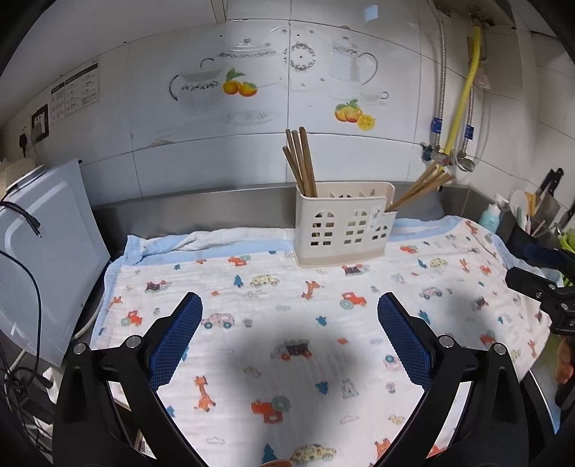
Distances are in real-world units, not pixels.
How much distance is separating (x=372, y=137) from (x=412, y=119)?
0.131 m

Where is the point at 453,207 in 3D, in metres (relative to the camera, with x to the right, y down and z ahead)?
(0.547, -0.085, 0.592)

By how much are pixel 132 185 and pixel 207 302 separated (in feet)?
1.020

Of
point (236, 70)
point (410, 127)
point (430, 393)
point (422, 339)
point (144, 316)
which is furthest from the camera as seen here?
point (410, 127)

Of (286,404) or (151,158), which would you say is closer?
(286,404)

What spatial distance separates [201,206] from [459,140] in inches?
27.90

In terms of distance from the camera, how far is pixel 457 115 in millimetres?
403

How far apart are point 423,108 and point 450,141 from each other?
13.3 cm

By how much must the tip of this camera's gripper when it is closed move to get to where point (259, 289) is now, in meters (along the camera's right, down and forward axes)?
(-0.051, 0.061, 0.230)

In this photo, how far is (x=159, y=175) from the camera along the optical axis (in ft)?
1.310

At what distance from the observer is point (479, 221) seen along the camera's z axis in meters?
0.499

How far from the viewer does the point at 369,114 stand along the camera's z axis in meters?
0.419

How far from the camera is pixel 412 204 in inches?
21.46

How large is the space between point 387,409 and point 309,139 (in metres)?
0.483

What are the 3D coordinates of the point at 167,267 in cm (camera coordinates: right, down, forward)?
(-24.3, 7.0, 38.8)

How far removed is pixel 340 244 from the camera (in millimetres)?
395

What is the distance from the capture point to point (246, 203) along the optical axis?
447 mm

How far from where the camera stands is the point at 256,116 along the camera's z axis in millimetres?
385

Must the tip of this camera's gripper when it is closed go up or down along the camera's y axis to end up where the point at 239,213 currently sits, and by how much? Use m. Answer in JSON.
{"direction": "up", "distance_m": 0.074}

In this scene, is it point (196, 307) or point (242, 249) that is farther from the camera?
point (242, 249)

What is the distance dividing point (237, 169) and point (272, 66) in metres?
0.223

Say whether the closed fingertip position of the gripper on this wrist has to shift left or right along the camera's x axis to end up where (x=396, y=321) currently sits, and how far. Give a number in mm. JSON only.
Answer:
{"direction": "right", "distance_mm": 49}

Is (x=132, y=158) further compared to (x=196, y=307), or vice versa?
(x=132, y=158)

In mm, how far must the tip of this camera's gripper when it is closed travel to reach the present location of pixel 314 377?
182

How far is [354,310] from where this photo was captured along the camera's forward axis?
32.6 cm

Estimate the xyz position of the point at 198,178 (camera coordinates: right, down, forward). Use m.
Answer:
(-0.191, -0.113, 0.425)

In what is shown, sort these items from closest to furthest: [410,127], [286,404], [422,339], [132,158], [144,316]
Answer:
[422,339]
[286,404]
[144,316]
[132,158]
[410,127]
